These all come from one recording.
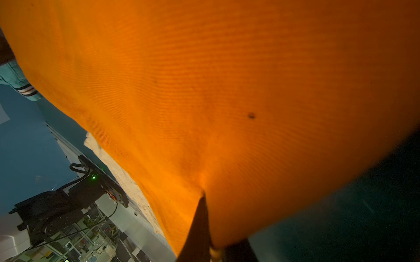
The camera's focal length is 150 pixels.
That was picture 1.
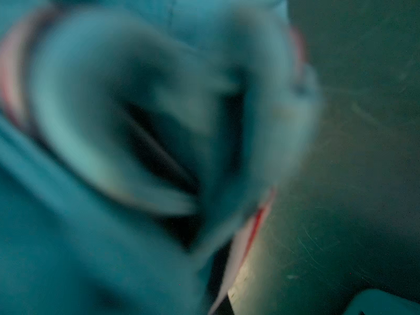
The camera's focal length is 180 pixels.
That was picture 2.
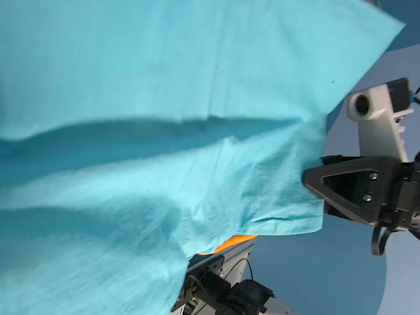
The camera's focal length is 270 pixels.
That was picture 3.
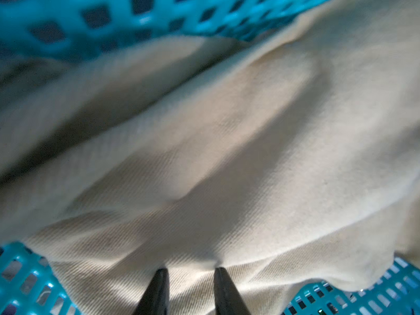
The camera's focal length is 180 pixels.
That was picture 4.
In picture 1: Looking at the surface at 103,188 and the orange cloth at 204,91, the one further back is the surface at 103,188.
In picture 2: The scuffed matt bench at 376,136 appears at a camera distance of 0.143 m.
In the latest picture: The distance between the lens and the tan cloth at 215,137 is 0.084 m.
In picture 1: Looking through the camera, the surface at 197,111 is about 0.064 m away.
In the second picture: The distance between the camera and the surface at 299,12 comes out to 0.123 m.
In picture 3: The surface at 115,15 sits 0.103 m from the camera.
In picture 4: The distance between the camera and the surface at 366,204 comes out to 0.093 m.
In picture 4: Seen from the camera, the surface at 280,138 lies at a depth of 0.084 m.
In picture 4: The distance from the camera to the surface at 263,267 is 0.116 m.
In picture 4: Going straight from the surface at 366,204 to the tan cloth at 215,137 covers 0.080 m.
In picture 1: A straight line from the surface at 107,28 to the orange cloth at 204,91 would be 0.064 m long.
